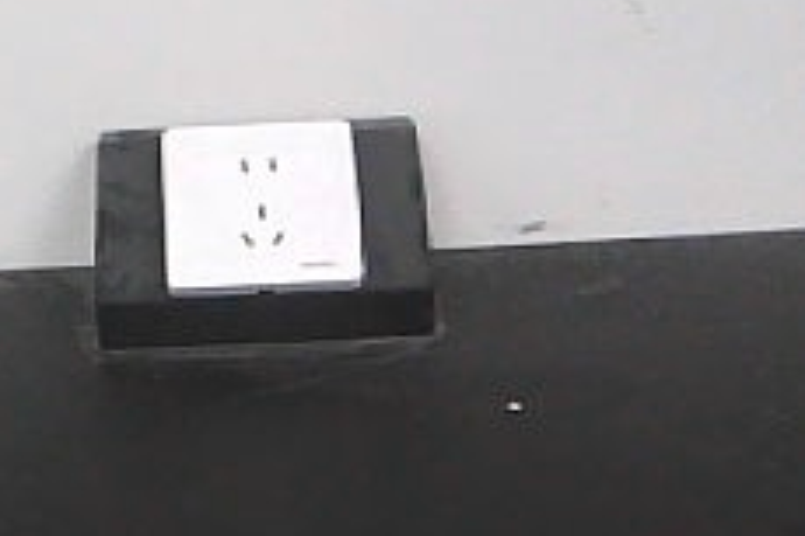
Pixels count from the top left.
How wide is the wall socket at (257, 197), so I know how far to open the claw? (in centimeters) Use a full sentence.

The breadth of the wall socket at (257, 197) is about 9cm.

How far away from the viewer does the wall socket at (257, 197) sit? (in centimeters) Use a full sentence.

The wall socket at (257, 197) is at a depth of 76cm.

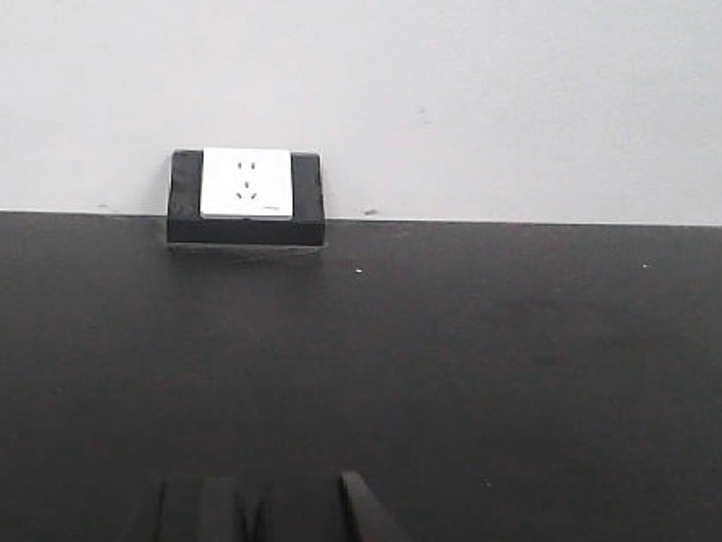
How far away from the viewer does the wall socket at (243, 180) sit? (in centimeters) Use a full sentence.

The wall socket at (243, 180) is at a depth of 81cm.

